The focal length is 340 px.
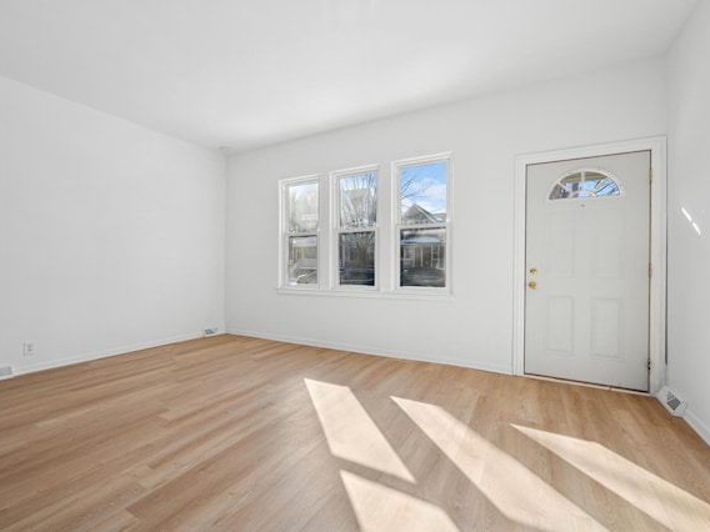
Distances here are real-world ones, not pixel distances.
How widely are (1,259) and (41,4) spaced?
243 centimetres

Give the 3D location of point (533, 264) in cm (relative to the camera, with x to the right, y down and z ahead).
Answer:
(184, -2, 360)

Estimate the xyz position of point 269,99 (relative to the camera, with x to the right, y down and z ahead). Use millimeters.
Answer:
(-976, -1895, 3862)

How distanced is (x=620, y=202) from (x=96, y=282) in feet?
18.9

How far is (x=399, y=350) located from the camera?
4.29 metres

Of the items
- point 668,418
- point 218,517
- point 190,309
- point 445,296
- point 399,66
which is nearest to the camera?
point 218,517

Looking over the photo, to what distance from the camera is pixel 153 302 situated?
15.6 ft

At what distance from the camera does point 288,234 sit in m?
5.34

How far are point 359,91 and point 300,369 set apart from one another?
3111 millimetres

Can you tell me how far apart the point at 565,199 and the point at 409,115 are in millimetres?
2019

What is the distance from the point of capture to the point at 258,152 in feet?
18.0

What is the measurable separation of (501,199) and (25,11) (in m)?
4.38

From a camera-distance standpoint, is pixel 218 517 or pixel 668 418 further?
pixel 668 418

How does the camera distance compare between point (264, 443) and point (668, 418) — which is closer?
point (264, 443)

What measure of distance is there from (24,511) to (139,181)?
13.3 ft

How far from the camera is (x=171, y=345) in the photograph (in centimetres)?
485

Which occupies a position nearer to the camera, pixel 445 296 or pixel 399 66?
pixel 399 66

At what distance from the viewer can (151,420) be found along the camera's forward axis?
2496 millimetres

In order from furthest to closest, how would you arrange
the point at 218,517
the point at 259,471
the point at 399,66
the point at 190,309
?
the point at 190,309 → the point at 399,66 → the point at 259,471 → the point at 218,517

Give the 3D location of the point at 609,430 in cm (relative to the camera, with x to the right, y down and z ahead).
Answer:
(177, 115, 244)

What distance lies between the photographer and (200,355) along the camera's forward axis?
4.34m

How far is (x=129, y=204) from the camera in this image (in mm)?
4460

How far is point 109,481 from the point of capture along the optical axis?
5.80 ft
